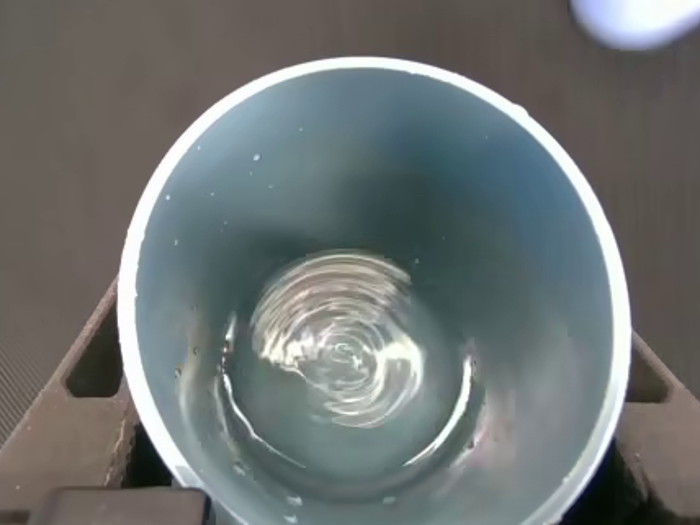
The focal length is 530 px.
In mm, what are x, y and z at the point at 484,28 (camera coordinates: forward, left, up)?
(247, -61, 106)

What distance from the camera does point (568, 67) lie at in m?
0.241

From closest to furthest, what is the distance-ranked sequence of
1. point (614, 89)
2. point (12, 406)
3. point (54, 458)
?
point (54, 458) < point (12, 406) < point (614, 89)

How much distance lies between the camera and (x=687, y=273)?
8.54 inches

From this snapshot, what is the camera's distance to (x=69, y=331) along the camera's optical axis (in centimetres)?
20.2

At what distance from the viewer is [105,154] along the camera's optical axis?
0.736 feet

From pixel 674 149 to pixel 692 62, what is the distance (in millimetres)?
43

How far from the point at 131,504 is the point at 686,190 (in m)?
0.238

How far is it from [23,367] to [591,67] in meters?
0.269

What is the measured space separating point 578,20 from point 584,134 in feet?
0.182

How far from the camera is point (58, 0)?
24.7 centimetres

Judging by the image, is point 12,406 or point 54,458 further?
point 12,406

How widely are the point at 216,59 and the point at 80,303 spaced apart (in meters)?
0.126

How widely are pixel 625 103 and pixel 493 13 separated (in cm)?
7.1

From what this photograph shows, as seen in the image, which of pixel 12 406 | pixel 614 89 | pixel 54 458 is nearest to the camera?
pixel 54 458

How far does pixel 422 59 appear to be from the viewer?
24.1 cm

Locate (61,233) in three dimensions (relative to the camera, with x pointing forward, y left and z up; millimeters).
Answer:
(213, 123, 13)

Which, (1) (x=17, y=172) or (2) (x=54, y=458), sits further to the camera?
(1) (x=17, y=172)

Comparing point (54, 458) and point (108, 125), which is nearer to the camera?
point (54, 458)

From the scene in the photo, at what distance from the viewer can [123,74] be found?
23.6cm

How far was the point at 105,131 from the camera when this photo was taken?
22.8 cm

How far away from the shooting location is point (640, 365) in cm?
9.0

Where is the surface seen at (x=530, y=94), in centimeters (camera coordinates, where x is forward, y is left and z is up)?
(23.7, -7.7, 7.3)
